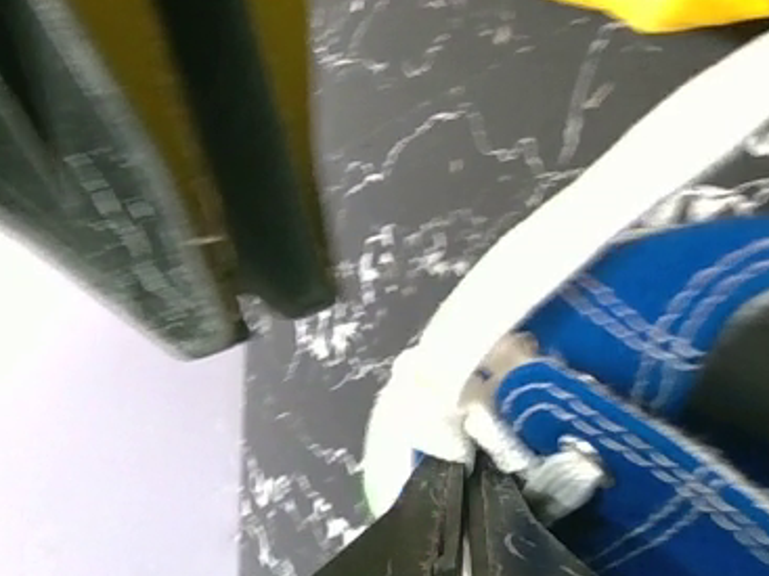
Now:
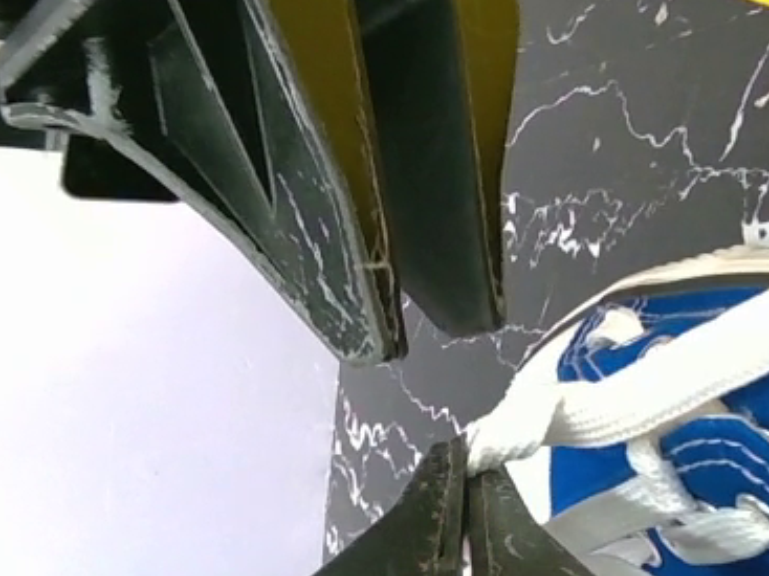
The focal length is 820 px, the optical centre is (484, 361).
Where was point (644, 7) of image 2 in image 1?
[487, 30]
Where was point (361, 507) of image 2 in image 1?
[269, 566]
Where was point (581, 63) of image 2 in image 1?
[436, 92]
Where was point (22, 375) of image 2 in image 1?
out of view
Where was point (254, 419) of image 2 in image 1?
[156, 488]
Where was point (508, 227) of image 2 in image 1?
[385, 256]
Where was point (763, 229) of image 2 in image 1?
hidden
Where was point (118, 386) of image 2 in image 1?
[6, 464]
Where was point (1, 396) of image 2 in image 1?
out of view
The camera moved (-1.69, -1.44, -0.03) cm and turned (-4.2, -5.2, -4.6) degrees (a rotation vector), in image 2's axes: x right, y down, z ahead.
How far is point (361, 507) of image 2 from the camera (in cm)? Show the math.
Match in image 1: (269, 566)
Lens distortion: small
Without the rotation = (269, 566) rotated by (4.2, 5.2, 4.6) degrees = (337, 486)
Parallax in x = 337 - 361 = -24 px
Pixels from centre = 337 - 484 = -147 px
Depth = (focal length · move right - pixels from centre · move ahead) / parallax = (820 · (-1.69) - (-147) · (-0.03)) / (-24) = (-1385.8 - 4.41) / (-24) = -1390.21 / (-24) = 57.9 cm
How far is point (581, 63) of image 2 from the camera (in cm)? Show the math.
Match in image 1: (436, 92)
Lens distortion: small
Without the rotation = (436, 92) rotated by (4.2, 5.2, 4.6) degrees = (535, 24)
Parallax in x = 535 - 581 = -46 px
Pixels from centre = 535 - 484 = 51 px
Depth = (focal length · move right - pixels from centre · move ahead) / parallax = (820 · (-1.69) - 51 · (-0.03)) / (-46) = (-1385.8 - (-1.53)) / (-46) = -1384.27 / (-46) = 30.1 cm
